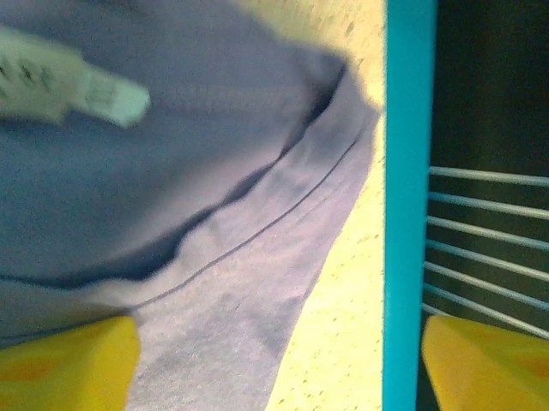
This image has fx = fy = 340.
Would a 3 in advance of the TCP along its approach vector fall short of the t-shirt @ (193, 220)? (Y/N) N
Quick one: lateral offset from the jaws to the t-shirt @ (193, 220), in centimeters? left 3.5
